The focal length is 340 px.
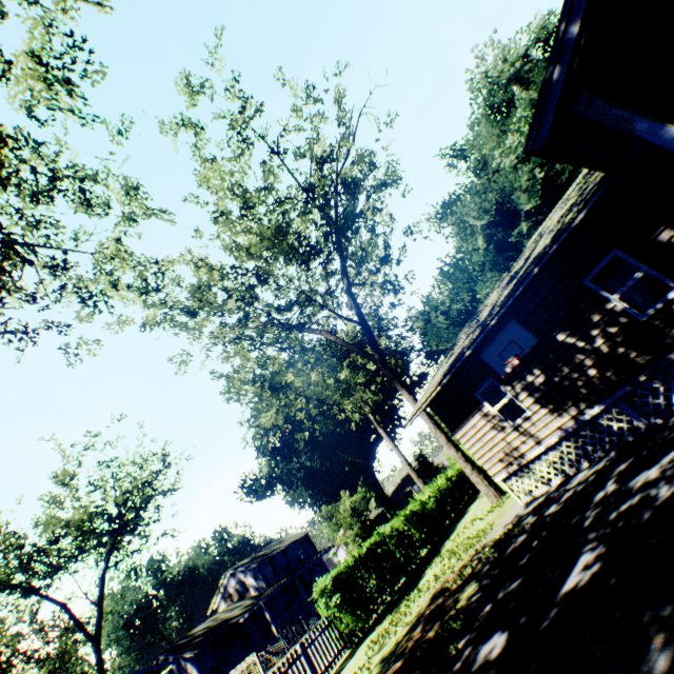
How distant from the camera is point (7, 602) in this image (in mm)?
33250

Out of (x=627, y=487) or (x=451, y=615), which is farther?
(x=451, y=615)

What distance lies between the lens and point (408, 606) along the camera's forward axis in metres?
11.1

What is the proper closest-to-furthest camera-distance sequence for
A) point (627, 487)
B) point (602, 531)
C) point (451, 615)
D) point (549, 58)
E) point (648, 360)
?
point (549, 58) < point (602, 531) < point (627, 487) < point (451, 615) < point (648, 360)

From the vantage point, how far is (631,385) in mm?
8539

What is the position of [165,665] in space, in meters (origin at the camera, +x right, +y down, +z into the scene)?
(-12.00, 23.00, 23.62)

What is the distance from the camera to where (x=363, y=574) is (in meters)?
13.8

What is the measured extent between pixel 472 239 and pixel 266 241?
69.7 ft

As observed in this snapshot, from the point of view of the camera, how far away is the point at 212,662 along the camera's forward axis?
31.8m

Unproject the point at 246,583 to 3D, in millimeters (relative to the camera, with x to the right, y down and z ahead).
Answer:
(-11205, 30732, 41938)

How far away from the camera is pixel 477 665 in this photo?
5168mm

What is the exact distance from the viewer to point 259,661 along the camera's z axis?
24.0 meters

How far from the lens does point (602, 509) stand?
660 centimetres

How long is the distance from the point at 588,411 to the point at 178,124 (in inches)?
765

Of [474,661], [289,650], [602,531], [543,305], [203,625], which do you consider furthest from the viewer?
[203,625]

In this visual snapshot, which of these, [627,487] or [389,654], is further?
[389,654]

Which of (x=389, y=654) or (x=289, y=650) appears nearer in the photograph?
(x=389, y=654)

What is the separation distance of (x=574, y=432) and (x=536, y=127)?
9.14 meters

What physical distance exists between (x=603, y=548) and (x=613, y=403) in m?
5.07

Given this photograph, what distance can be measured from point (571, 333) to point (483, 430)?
4621 millimetres

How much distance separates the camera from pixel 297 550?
165 ft

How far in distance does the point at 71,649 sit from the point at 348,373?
60919mm

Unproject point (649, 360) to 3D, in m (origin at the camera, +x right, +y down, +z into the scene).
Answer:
(7.64, 0.58, 8.24)
